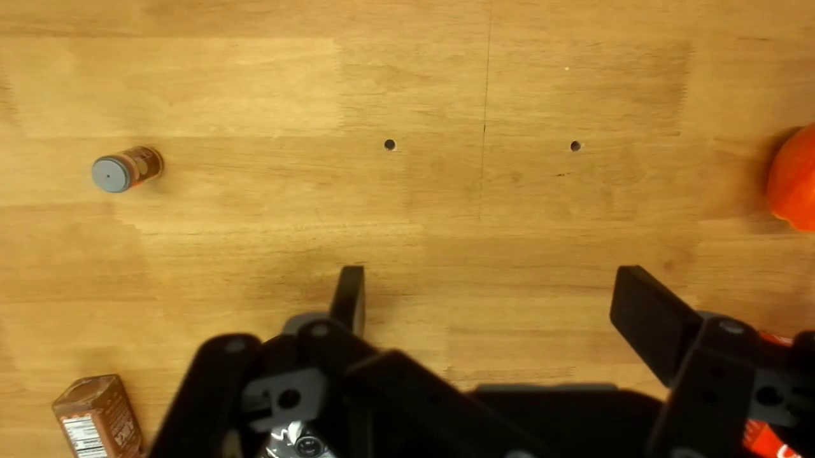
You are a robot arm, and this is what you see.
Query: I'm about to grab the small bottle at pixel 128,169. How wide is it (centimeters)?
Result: 2.8 cm
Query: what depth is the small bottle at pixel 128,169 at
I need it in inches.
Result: 13.7 in
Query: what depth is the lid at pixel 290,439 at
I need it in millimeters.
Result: 399 mm
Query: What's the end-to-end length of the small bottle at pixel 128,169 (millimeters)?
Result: 57 mm
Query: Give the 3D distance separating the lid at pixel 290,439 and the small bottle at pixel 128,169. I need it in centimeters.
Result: 25.4 cm
